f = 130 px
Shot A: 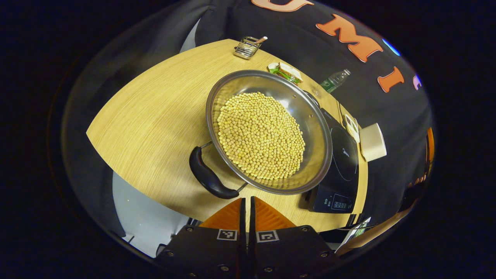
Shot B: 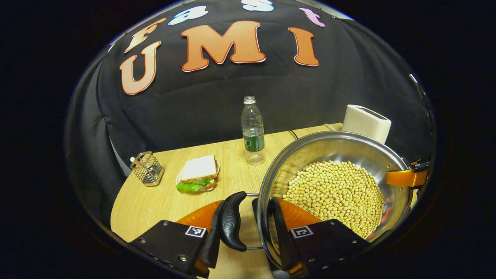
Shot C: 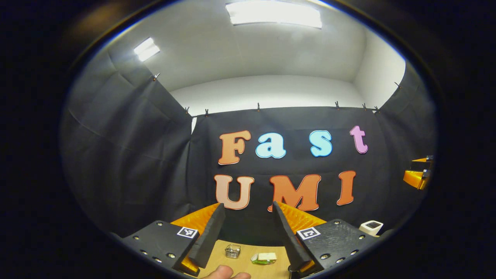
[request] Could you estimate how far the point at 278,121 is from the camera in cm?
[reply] 99.5
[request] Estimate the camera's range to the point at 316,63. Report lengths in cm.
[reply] 180.8
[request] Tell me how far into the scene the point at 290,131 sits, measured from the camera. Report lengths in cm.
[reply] 92.6
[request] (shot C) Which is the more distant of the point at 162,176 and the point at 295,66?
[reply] point at 295,66
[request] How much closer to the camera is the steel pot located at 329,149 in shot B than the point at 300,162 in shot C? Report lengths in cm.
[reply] 62.3
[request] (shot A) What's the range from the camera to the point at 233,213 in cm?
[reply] 9.8
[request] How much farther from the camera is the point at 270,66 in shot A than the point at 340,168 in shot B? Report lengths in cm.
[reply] 21.4
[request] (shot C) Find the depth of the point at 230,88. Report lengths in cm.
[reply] 243.6
